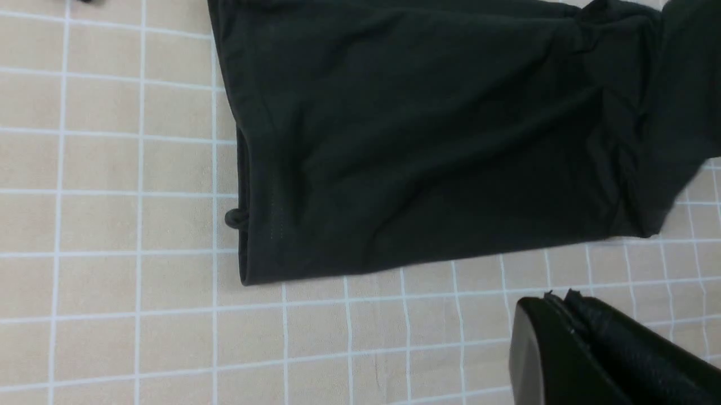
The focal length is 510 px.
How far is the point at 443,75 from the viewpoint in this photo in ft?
1.333

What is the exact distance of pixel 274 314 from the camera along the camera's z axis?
36.0cm

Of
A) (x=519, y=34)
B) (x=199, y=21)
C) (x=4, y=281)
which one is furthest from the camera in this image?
(x=519, y=34)

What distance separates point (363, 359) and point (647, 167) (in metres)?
0.340

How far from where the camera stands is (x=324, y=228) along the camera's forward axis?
0.359 meters

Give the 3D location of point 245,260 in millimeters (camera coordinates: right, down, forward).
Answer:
(-79, 34, 341)

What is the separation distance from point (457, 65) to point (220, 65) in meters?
0.185

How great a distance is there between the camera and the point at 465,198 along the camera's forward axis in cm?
41.8

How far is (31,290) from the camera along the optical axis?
0.311m

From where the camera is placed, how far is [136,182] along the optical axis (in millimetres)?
339

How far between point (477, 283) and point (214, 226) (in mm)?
217

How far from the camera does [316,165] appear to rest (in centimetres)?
36.2

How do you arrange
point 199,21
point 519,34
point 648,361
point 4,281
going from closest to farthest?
point 648,361 → point 4,281 → point 199,21 → point 519,34

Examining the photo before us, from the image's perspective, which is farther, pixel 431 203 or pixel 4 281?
pixel 431 203

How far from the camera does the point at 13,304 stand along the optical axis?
0.307m

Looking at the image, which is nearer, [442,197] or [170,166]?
[170,166]

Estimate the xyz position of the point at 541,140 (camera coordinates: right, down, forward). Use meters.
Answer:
(0.160, -0.061, 0.458)

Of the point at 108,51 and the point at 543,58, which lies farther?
the point at 543,58

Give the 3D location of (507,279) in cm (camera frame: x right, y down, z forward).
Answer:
(12.4, 6.1, 43.7)

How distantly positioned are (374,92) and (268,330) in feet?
0.623

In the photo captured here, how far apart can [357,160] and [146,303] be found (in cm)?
17.3

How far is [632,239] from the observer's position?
0.493 metres

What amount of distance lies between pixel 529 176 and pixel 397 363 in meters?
0.199
